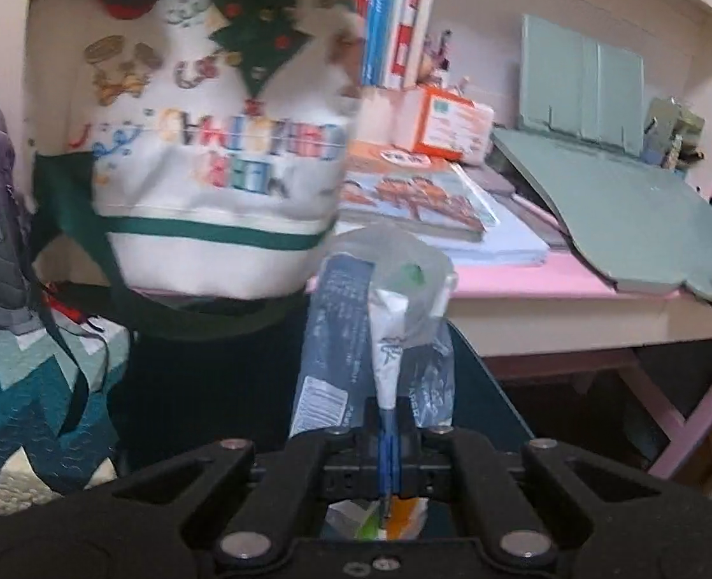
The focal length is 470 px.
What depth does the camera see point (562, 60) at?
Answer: 721 mm
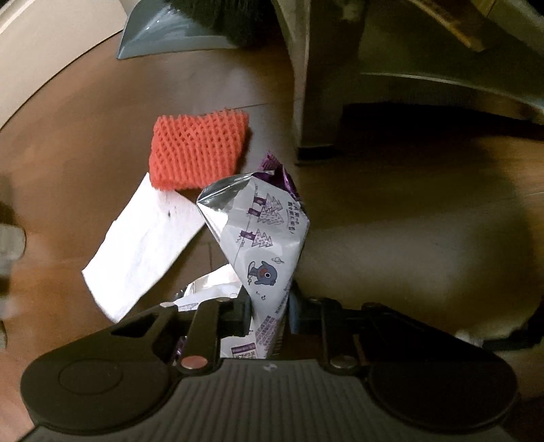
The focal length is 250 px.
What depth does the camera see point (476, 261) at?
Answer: 184 mm
